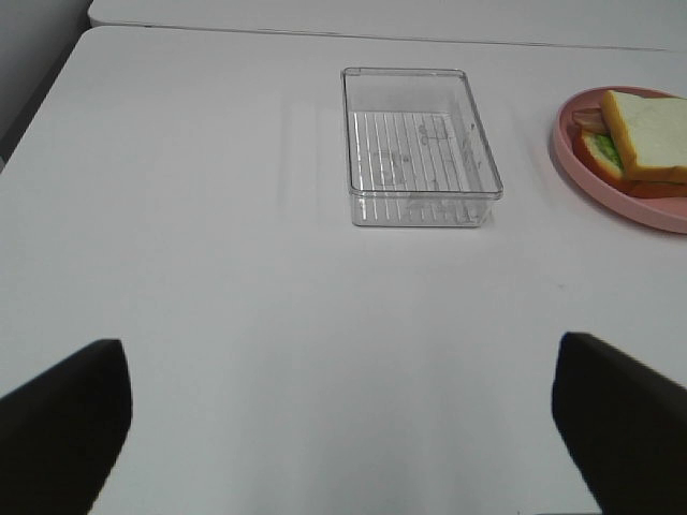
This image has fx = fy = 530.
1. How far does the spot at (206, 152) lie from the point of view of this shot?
Depth: 53.0 cm.
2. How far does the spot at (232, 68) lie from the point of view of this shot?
Depth: 63.2 cm.
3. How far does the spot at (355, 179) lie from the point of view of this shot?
Depth: 51.5 cm.
